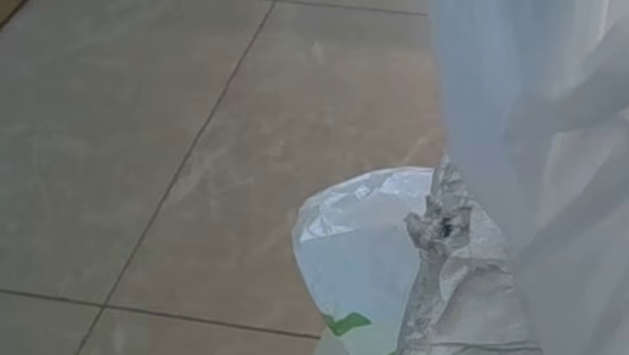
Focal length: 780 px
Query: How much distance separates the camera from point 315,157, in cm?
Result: Estimated at 106.0 cm.
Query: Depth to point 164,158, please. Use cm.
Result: Depth: 109.3 cm.
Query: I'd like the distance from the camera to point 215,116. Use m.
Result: 1.143 m.
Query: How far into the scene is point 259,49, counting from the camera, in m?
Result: Close to 1.240 m.
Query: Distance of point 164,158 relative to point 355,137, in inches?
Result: That's roughly 9.8 in.
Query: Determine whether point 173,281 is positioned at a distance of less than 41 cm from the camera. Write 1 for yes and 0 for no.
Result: 0
